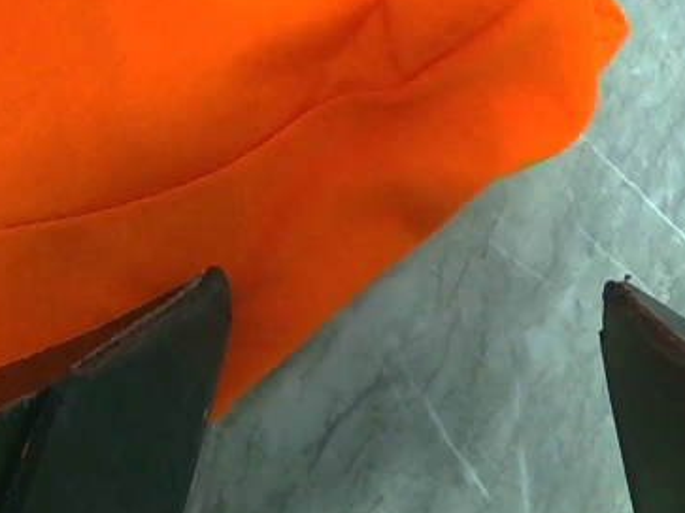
By how much, and which way, is the orange t-shirt at <123, 33> off to the side of the gripper (cm)? -> Left: 5.6 centimeters
How far must I push the gripper forward so the fingertips line up with the orange t-shirt at <123, 33> (cm)? -> 3.5 centimeters
